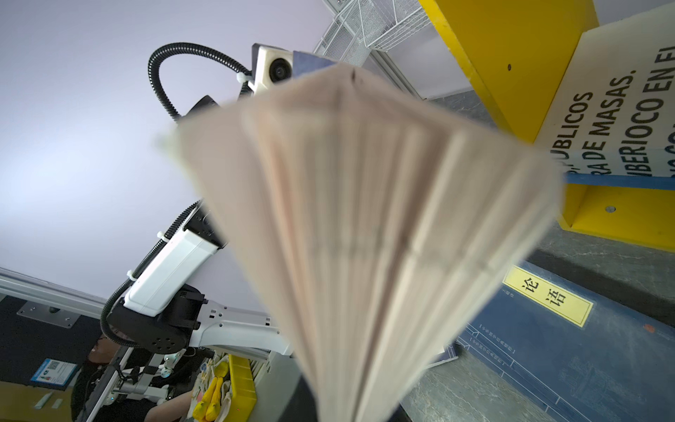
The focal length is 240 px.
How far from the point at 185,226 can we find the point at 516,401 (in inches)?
19.28

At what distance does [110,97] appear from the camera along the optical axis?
0.56m

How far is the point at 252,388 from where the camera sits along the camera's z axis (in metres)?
0.75

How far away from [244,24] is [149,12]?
213mm

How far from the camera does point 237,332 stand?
431 mm

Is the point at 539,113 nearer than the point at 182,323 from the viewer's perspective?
Yes

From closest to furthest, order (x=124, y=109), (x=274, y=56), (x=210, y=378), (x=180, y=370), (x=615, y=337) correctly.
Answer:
(x=274, y=56) < (x=615, y=337) < (x=124, y=109) < (x=210, y=378) < (x=180, y=370)

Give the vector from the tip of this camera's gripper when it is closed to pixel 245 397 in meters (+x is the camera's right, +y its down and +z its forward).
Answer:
(-0.284, 0.492, 0.611)

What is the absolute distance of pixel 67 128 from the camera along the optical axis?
21.09 inches

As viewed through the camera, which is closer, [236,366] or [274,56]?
[274,56]

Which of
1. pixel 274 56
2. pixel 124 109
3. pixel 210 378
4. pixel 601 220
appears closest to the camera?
pixel 274 56

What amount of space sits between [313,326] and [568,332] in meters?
0.38

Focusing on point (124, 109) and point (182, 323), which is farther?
point (124, 109)

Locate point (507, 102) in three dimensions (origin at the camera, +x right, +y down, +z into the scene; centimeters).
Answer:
(16.8, -9.5, 23.9)

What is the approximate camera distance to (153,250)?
35.5 centimetres

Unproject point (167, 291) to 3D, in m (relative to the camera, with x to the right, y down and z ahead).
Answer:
(-0.261, 0.124, 0.355)

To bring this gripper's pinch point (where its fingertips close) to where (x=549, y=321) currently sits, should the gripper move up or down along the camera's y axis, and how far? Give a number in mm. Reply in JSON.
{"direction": "down", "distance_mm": 93}

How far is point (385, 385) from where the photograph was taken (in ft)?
0.19

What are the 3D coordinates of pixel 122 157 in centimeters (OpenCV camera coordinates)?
(-54.1, -10.6, 58.5)

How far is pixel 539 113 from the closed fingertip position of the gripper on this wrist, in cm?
31.9

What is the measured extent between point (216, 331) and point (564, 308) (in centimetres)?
52.3

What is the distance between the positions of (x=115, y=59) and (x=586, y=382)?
984 mm

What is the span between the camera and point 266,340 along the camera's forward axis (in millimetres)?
454

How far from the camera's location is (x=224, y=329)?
422 mm

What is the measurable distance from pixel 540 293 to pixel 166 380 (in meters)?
1.43

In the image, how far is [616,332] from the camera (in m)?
0.26

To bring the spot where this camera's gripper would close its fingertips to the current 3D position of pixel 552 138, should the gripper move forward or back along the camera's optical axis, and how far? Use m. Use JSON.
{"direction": "forward", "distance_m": 0.162}
